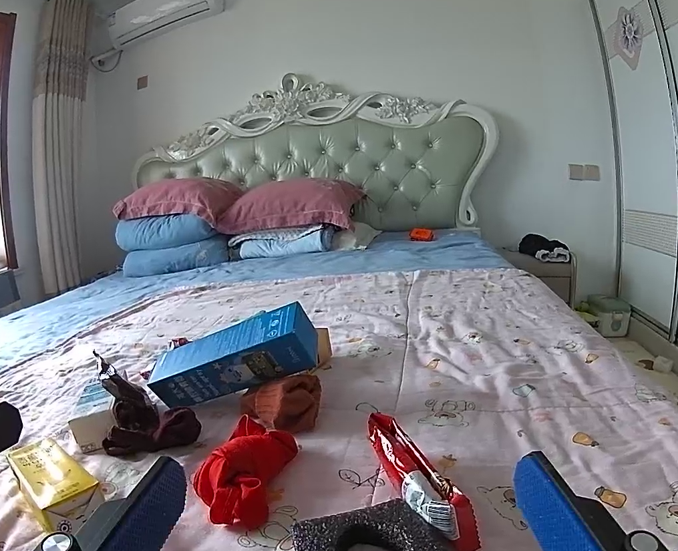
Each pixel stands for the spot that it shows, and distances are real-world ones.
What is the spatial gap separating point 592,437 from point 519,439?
6.5 cm

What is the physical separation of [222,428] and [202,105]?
2.435 meters

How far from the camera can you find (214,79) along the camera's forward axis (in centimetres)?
228.6

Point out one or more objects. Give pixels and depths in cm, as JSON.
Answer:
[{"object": "bedside table", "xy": [548, 270], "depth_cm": 177.0}, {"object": "yellow carton", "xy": [54, 483], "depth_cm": 20.0}, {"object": "red wrapper", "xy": [418, 473], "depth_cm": 20.5}]

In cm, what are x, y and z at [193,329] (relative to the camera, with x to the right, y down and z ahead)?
(-26.8, 9.3, 72.0)

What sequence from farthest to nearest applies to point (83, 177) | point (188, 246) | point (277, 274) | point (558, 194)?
point (83, 177)
point (558, 194)
point (188, 246)
point (277, 274)

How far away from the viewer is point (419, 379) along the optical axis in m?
0.417

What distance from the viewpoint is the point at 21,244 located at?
1.861 m

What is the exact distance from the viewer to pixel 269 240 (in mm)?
1830

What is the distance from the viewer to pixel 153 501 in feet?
0.268

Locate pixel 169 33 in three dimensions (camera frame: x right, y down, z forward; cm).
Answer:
(-114.6, -172.0, 230.2)

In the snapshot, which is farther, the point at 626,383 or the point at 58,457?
the point at 626,383

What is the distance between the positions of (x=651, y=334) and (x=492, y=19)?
191.5cm

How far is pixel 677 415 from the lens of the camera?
26.5 centimetres

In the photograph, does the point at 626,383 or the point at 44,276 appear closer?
the point at 626,383

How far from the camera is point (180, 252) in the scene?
1.833 metres

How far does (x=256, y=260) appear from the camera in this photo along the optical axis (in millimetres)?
1777

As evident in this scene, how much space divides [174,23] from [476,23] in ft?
6.192
